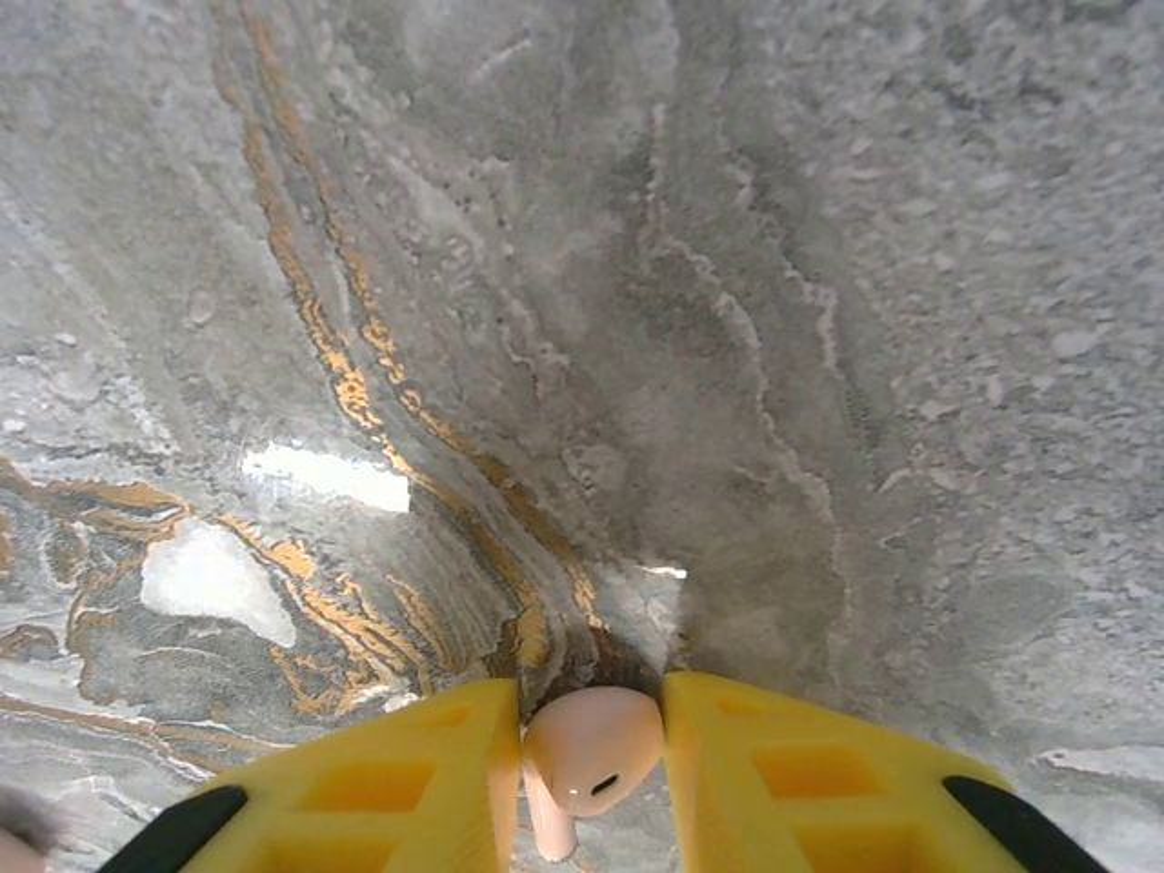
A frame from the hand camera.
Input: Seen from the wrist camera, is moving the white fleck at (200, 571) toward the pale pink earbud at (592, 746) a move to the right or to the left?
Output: Right.
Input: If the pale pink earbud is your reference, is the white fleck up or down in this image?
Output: Up.
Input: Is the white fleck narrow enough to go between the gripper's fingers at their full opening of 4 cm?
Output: Yes.
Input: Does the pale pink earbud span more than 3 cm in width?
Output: No.
